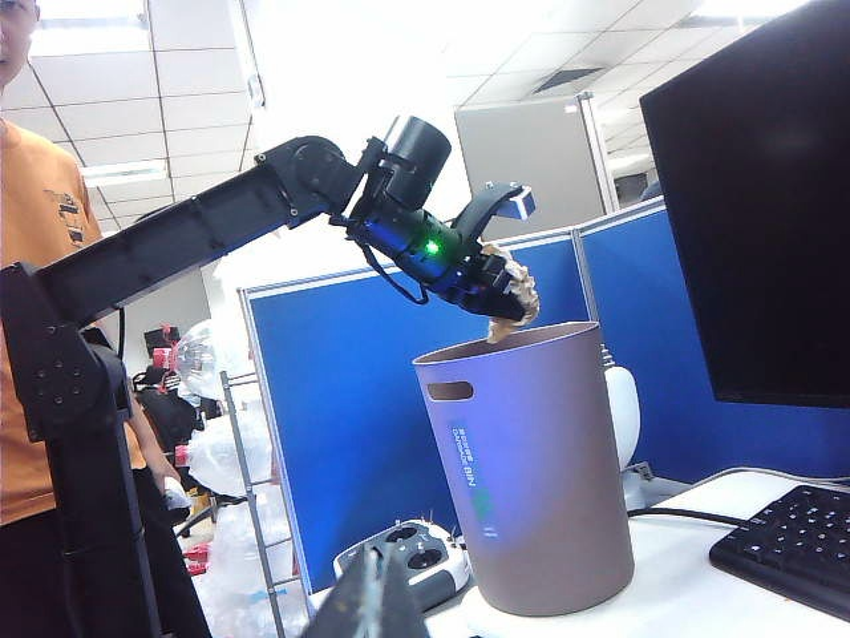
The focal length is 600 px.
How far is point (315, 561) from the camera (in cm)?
86.1
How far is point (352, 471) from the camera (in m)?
0.89
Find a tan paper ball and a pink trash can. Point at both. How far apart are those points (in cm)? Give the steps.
Tan paper ball: at (531, 305), depth: about 60.5 cm
Pink trash can: at (527, 465), depth: about 55.5 cm
Offset in the image plane: about 14.9 cm
Depth offset = 60.5 - 55.5 = 5.0 cm
Straight-line distance = sqrt(offset in the image plane^2 + depth offset^2) = sqrt(14.9^2 + 5.0^2) = 15.7 cm
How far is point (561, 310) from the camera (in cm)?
108.5
